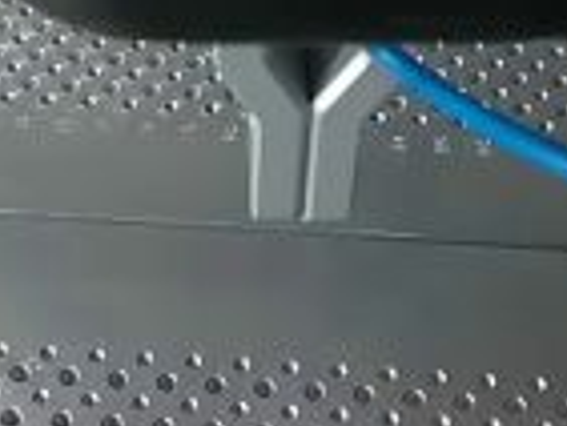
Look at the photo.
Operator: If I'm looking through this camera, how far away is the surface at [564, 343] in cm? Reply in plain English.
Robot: The picture puts the surface at [564, 343] at a depth of 52.0 centimetres.
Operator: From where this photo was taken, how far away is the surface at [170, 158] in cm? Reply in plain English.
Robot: From where the picture was taken, the surface at [170, 158] is about 56.6 centimetres away.
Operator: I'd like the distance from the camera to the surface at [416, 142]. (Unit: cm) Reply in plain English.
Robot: Measured from the camera, the surface at [416, 142] is 58.0 centimetres away.
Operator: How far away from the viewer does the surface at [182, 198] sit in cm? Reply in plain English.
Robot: The estimated depth of the surface at [182, 198] from the camera is 55.2 centimetres.
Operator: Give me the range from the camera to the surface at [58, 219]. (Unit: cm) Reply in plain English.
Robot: The estimated depth of the surface at [58, 219] from the camera is 54.1 centimetres.
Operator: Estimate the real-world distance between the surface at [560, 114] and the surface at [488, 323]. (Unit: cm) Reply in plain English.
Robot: As the crow flies, the surface at [560, 114] to the surface at [488, 323] is 12.9 centimetres.
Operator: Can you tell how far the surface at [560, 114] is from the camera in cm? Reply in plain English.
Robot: Relative to the camera, the surface at [560, 114] sits at a depth of 59.7 centimetres.
